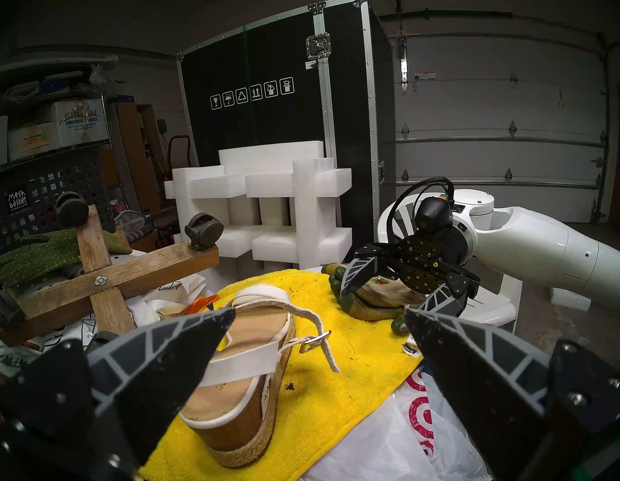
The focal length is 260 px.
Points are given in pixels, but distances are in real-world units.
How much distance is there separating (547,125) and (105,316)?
365.8cm

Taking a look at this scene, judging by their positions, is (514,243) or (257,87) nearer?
(514,243)

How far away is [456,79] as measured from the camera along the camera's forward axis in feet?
8.020

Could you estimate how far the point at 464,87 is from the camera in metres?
2.444

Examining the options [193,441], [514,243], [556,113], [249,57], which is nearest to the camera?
[193,441]

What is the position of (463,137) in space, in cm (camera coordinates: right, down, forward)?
(167.4, -113.4, 263.7)

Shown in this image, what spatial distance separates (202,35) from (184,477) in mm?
3781

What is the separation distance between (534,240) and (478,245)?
0.074 m

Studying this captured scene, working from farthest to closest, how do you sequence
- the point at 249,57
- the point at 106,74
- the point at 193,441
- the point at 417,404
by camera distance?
the point at 106,74 > the point at 249,57 > the point at 417,404 > the point at 193,441

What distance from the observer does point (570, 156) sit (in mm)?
2259

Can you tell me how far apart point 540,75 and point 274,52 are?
289.5 centimetres

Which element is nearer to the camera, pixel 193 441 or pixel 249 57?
pixel 193 441

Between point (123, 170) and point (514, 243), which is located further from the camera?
point (123, 170)

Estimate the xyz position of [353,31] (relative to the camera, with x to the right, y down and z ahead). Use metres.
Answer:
(0.174, -0.848, 0.956)

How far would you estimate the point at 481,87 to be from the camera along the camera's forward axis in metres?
2.386

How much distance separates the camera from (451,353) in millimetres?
76

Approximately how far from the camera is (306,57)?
1.067 meters

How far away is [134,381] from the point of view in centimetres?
5.9

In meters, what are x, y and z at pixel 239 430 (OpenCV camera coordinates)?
(-0.049, 0.129, 0.164)

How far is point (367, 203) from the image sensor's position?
1223mm

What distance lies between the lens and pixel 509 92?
7.549ft

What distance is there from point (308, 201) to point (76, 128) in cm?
184.8

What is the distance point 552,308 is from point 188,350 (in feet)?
6.935
